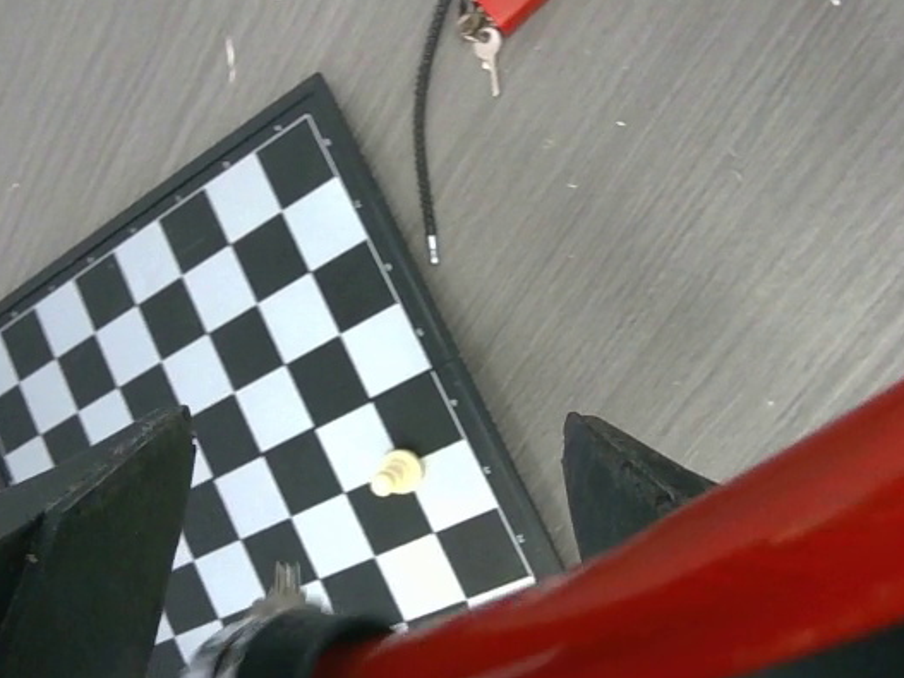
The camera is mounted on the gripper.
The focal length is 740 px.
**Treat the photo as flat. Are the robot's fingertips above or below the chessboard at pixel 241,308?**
Below.

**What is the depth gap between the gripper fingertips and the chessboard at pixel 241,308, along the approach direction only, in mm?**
180 millimeters.

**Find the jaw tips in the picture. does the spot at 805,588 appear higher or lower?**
Lower.

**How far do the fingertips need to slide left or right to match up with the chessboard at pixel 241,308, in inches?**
Left 3.0 inches.

